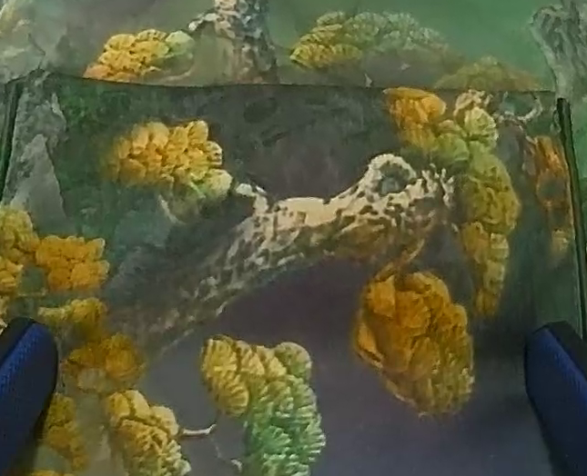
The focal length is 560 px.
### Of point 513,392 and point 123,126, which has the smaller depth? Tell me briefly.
Point 513,392 is nearer.

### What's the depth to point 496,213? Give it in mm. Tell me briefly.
Point 496,213 sits about 111 millimetres away.

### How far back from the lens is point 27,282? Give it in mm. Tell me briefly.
Approximately 107 millimetres.

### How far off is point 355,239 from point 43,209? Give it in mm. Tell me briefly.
Looks like 66 millimetres.

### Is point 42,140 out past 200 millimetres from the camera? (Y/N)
N

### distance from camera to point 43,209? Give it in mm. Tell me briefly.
I'd estimate 113 millimetres.

